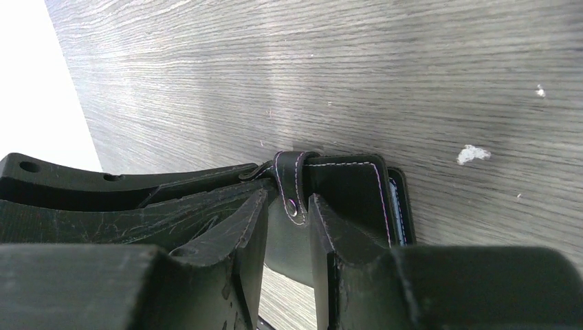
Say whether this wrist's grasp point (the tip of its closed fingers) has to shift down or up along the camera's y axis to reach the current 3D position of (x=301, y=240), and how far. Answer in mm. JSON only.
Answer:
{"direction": "down", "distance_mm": 26}

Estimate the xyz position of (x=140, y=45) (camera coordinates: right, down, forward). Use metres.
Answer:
(-0.135, -0.106, 0.261)

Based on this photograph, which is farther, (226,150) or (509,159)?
(226,150)

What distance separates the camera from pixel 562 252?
9.6cm

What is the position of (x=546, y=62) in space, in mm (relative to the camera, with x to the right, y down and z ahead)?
(72, -29, 84)

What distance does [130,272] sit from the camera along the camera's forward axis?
32 millimetres

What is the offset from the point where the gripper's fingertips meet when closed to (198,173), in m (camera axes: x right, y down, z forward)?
(-0.050, -0.013, 0.017)

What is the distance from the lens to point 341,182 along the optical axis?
0.132 m

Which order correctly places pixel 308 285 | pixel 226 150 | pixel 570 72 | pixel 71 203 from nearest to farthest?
pixel 570 72 → pixel 71 203 → pixel 308 285 → pixel 226 150

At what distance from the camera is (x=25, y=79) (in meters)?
0.490

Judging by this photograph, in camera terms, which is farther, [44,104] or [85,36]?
[44,104]

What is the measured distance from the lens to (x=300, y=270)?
0.182 metres

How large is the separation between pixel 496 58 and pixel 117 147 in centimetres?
45.4

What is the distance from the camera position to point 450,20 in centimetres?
9.6

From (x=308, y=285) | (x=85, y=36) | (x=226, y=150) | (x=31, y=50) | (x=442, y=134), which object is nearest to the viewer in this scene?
(x=442, y=134)

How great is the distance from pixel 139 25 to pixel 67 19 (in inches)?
8.93

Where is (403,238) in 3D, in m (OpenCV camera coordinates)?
(0.047, 0.031, 0.126)

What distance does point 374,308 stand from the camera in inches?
1.74

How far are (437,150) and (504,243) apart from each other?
41 millimetres

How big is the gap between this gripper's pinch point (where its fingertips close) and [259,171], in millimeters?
32

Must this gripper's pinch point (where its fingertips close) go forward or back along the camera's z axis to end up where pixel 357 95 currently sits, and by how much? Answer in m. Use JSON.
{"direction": "back", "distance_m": 0.021}

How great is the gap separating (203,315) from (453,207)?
0.332ft

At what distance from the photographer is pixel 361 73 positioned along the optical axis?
0.407ft

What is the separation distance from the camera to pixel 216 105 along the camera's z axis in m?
0.208

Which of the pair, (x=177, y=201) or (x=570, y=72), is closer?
(x=570, y=72)

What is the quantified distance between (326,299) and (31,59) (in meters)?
0.644

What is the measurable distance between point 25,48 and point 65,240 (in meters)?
0.558
